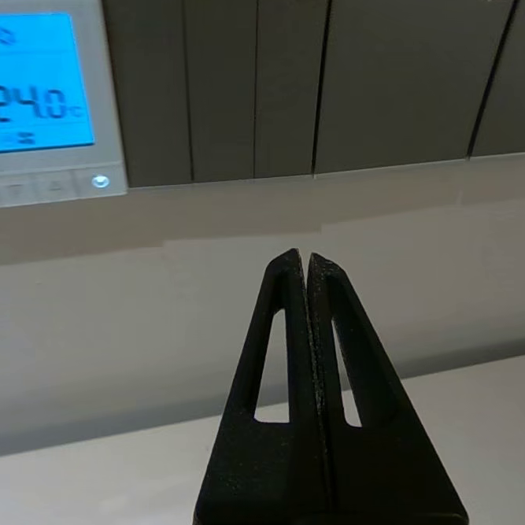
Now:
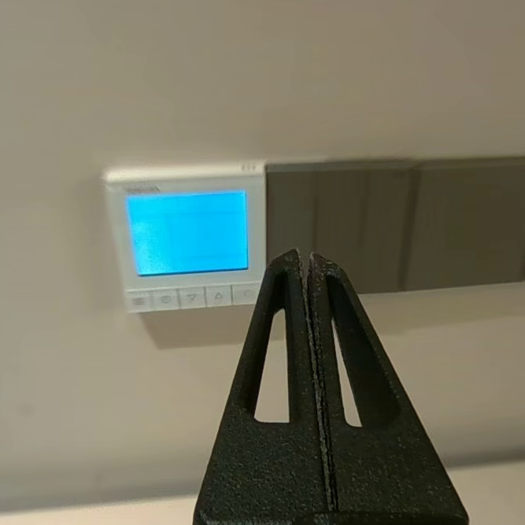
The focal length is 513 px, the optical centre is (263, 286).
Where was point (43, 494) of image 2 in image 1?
out of view
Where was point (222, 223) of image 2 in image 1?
[40, 70]
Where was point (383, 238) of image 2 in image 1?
[288, 94]
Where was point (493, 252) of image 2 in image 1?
[433, 116]
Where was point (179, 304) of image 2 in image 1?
out of view
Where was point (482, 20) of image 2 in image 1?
out of view
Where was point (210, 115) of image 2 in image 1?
out of view
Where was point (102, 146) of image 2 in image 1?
out of view
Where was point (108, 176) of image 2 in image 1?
out of view
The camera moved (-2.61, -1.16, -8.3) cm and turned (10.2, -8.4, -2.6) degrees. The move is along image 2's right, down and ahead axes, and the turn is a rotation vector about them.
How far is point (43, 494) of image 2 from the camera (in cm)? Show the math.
Match in image 1: out of view, so can't triangulate
Depth by eye: about 42.2 cm
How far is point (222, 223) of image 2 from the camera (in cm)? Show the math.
Match in image 1: (40, 70)
Lens distortion: small
Corrected for the turn = (40, 70) rotated by (-10.2, 8.4, 2.6) degrees = (141, 171)
Shift in x = 141 - 222 = -81 px
Pixels from centre = 141 - 263 = -122 px
Depth = (focal length * move right - pixels from centre * move ahead) / shift = (513 * (-2.61) - (-122) * (-8.3)) / (-81) = (-1338.93 - 1012.6) / (-81) = -2351.53 / (-81) = 29.0 cm
